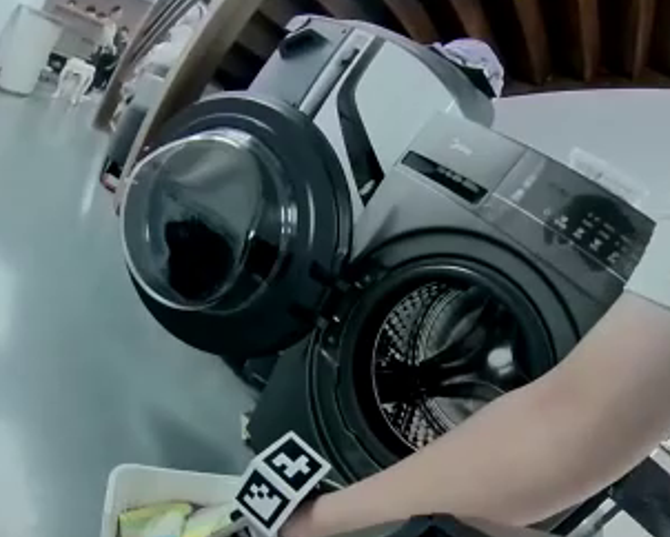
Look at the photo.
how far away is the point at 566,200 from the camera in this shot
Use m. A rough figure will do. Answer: approximately 0.40 metres
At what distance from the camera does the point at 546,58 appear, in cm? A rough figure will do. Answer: approximately 158 centimetres
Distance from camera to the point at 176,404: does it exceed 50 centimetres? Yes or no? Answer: yes
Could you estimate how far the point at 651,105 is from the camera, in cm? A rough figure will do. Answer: approximately 133 centimetres
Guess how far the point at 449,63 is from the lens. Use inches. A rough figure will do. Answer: approximately 33 inches
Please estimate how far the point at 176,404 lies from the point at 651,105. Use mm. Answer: approximately 2558 millimetres
